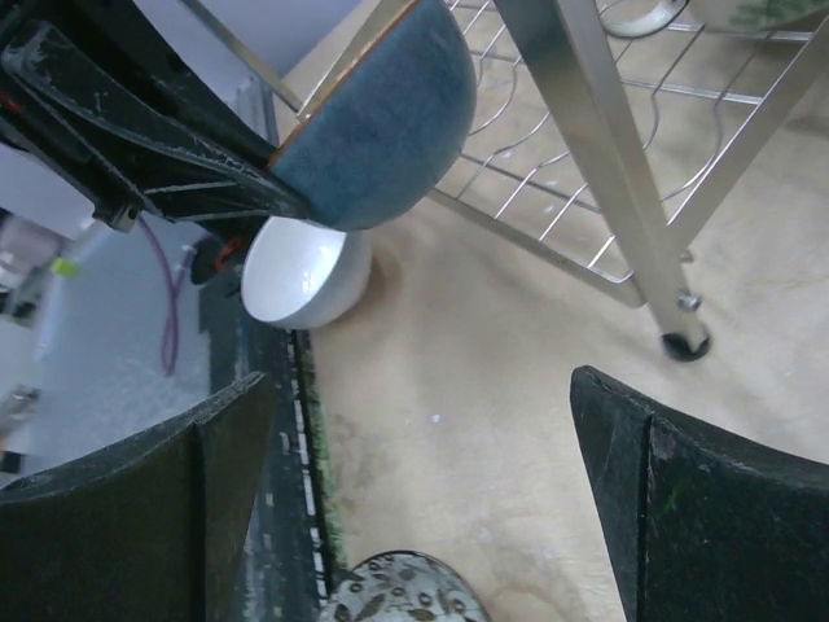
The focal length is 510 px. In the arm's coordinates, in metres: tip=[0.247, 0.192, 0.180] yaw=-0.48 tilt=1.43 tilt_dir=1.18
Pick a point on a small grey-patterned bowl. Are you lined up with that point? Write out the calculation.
Small grey-patterned bowl: pixel (398, 586)
Going straight down, the gripper lands at: (598, 474)
Error right in the picture: about -0.108 m
Error up in the picture: about -0.052 m
Picture right, in the arm's axes = (cos(yaw), sin(yaw)) = (cos(-0.48), sin(-0.48)) = (0.887, -0.462)
Picture up, in the arm's axes = (-sin(yaw), cos(yaw)) = (0.462, 0.887)
Move = error right * picture right + error up * picture up = -0.108 * (0.887, -0.462) + (-0.052) * (0.462, 0.887) = (-0.120, 0.004) m
Goal = tip + move = (0.247, 0.192) + (-0.120, 0.004) = (0.127, 0.196) m
Length of the move = sqrt((-0.120)^2 + 0.004^2) = 0.120 m
Lined up (within 0.02 m)? 0.120 >= 0.02, so no
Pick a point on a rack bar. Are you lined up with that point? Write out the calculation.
Rack bar: pixel (560, 39)
Going straight down, the gripper lands at: (598, 474)
Error right in the picture: about 0.066 m (as if seen from straight overhead; perspective puts the point's pixel left of the landing spot)
Error up in the picture: about 0.048 m
Picture right, in the arm's axes = (cos(yaw), sin(yaw)) = (cos(-0.48), sin(-0.48)) = (0.887, -0.462)
Picture up, in the arm's axes = (-sin(yaw), cos(yaw)) = (0.462, 0.887)
Move = error right * picture right + error up * picture up = 0.066 * (0.887, -0.462) + 0.048 * (0.462, 0.887) = (0.081, 0.012) m
Goal = tip + move = (0.247, 0.192) + (0.081, 0.012) = (0.328, 0.204) m
Length of the move = sqrt(0.081^2 + 0.012^2) = 0.082 m
Lined up (within 0.02 m)? 0.082 >= 0.02, so no
